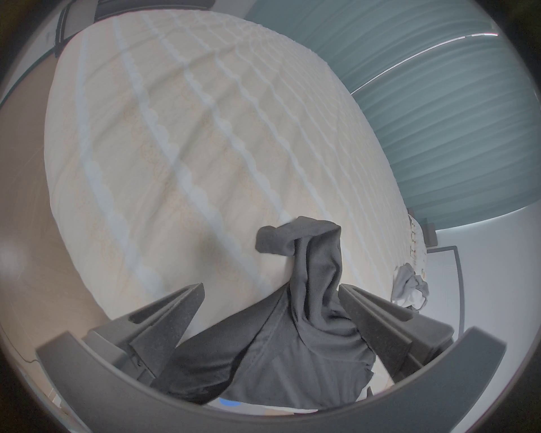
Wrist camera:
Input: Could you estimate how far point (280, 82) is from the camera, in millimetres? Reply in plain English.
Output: In this image, the depth of point (280, 82) is roughly 256 mm.
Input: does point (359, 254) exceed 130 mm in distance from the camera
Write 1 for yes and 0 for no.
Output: 1
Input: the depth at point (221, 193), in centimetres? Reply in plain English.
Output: Point (221, 193) has a depth from the camera of 14.4 cm.
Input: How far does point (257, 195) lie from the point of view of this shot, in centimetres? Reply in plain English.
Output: Measured from the camera, point (257, 195) is 16.7 cm away.
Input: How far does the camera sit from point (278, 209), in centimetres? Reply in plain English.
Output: Measured from the camera, point (278, 209) is 18.0 cm away.
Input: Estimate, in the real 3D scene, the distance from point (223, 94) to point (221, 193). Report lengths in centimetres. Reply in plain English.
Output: The direct distance between point (223, 94) and point (221, 193) works out to 15.2 cm.
